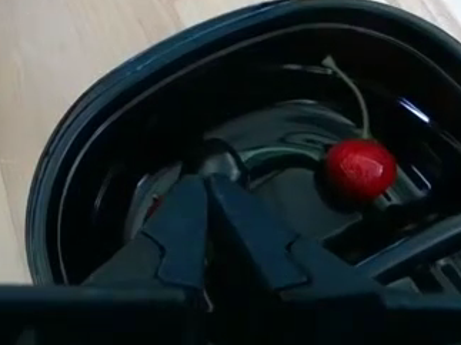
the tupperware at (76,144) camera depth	15.4 cm
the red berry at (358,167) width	2.5 cm
